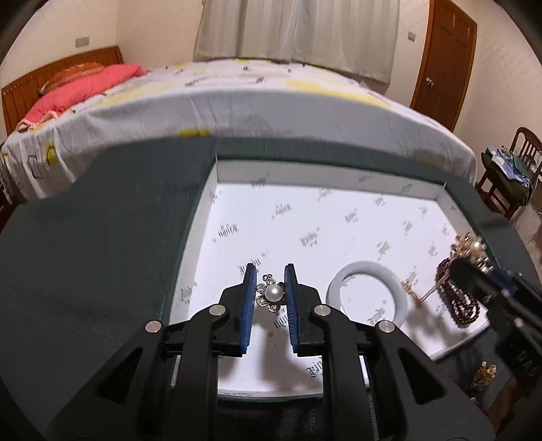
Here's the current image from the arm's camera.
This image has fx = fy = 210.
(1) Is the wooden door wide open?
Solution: No, it's closed.
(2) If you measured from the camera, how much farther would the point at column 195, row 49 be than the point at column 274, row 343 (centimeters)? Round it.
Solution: My estimate is 112 cm.
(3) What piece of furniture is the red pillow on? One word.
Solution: Bed
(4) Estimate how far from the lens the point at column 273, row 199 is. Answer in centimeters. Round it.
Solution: Looks like 22 cm.
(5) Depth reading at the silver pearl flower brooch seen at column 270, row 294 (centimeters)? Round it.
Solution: That's 13 cm.
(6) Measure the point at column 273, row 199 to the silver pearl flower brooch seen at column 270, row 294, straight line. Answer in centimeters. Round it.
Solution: About 12 cm, straight-line.
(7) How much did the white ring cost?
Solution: The photo can't show what the white ring cost.
